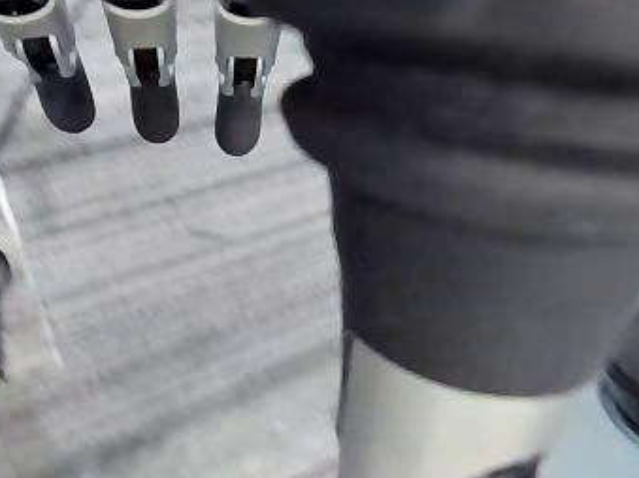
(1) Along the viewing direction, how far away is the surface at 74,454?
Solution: 590 millimetres
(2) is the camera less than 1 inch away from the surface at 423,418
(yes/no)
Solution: no
